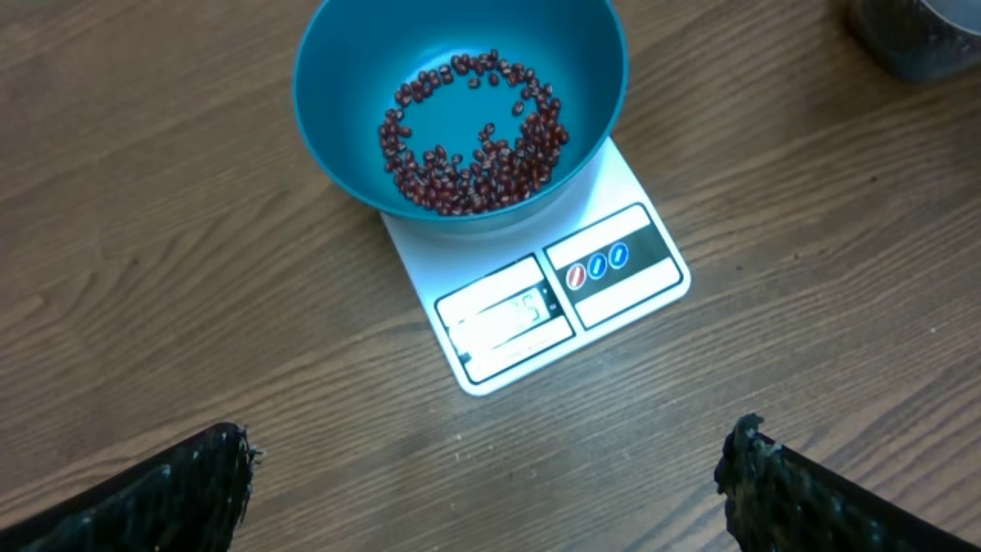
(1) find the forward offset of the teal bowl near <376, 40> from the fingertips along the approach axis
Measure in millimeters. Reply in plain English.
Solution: The teal bowl near <376, 40> lies ahead of the gripper tips, along the gripper axis, by 249 millimeters.
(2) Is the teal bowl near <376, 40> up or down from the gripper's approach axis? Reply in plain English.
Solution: To aim directly at the teal bowl near <376, 40>, the end effector must shift, in its own frame, up.
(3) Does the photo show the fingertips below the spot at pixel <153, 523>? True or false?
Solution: False.
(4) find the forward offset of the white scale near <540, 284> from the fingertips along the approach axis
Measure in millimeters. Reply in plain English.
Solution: The white scale near <540, 284> lies ahead of the gripper tips, along the gripper axis, by 194 millimeters.
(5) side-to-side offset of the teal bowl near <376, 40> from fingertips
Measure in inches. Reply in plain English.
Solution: The side offset from the fingertips to the teal bowl near <376, 40> works out to 2.7 inches left.
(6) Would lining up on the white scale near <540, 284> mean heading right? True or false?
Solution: true
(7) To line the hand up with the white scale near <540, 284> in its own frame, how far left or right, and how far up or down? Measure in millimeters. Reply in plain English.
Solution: Aligning the claw with the white scale near <540, 284> in the tool frame takes 29 millimeters right and 62 millimeters down.
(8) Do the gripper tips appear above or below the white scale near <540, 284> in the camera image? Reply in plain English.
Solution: In the camera image, the gripper tips are below the white scale near <540, 284>.
